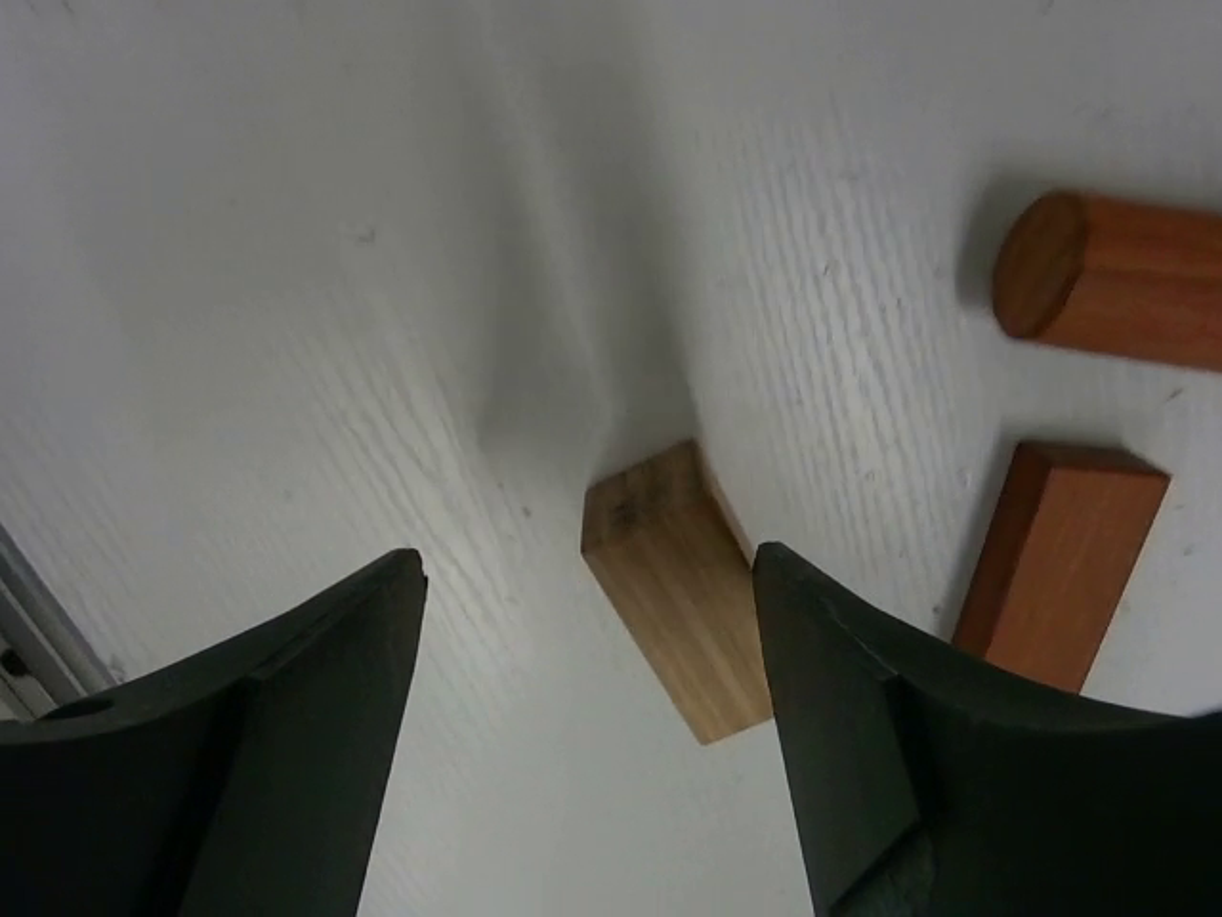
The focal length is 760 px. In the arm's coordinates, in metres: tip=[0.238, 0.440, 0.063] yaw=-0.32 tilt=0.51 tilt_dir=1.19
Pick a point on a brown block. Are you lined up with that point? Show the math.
Brown block: at (1075, 507)
Going straight down, the gripper lands at: (588, 544)
Offset right in the picture ≈ 0.110 m
Offset up in the picture ≈ 0.001 m
Picture right, in the arm's axes = (cos(yaw), sin(yaw)) = (cos(-0.32), sin(-0.32)) = (0.949, -0.315)
Picture up, in the arm's axes = (-sin(yaw), cos(yaw)) = (0.315, 0.949)
Move = offset right × picture right + offset up × picture up = 0.110 × (0.949, -0.315) + 0.001 × (0.315, 0.949) = (0.105, -0.034) m
New position = tip + move = (0.238, 0.440) + (0.105, -0.034) = (0.343, 0.406) m
Distance to move = √(0.105² + (-0.034)²) = 0.110 m
Lined up (within 0.02 m)? 0.110 ≥ 0.02, so no
